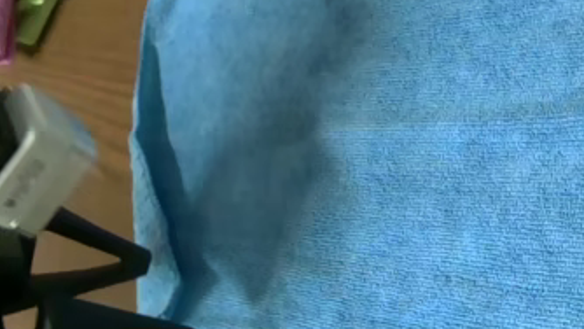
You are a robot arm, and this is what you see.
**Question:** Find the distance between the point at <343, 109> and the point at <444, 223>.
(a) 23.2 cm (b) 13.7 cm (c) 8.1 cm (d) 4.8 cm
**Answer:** c

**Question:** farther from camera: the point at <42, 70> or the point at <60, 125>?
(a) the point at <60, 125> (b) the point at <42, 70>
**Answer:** b

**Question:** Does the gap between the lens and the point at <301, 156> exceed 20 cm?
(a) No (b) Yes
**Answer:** b

